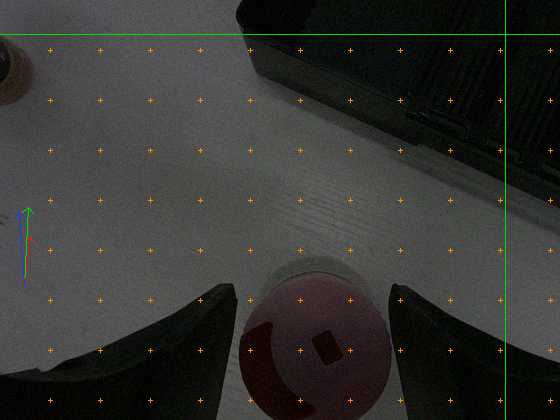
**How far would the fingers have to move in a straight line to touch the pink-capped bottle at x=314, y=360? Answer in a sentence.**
Distance from the claw tips to the pink-capped bottle at x=314, y=360 is estimated at 3.5 centimetres.

